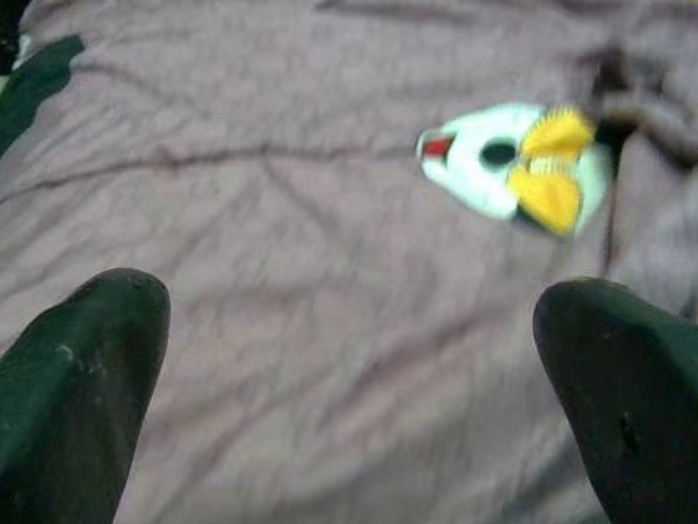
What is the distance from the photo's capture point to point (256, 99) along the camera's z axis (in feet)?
1.02

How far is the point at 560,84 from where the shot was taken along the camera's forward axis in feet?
1.11

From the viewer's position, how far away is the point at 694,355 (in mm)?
70

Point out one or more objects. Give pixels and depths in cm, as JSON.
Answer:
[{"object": "blanket", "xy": [314, 253], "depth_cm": 24.1}]

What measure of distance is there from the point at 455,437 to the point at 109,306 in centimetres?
12.0

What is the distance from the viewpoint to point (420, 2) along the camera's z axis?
0.40 meters

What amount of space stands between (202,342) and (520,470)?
11.0cm

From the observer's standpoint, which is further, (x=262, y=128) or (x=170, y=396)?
(x=262, y=128)

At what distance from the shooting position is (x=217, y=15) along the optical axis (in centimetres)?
36.9

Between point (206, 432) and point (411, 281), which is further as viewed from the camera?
point (411, 281)

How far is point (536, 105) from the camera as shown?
1.060 feet

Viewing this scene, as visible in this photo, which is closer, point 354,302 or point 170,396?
point 170,396

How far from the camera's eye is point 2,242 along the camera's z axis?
24.9 cm

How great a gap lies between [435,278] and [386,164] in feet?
0.24

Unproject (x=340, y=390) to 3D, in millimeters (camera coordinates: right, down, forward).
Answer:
(-3, 40, 187)

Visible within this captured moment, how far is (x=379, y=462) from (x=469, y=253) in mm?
110

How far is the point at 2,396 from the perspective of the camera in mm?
60

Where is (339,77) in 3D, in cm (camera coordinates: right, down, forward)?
(-0.6, -10.2, 33.0)
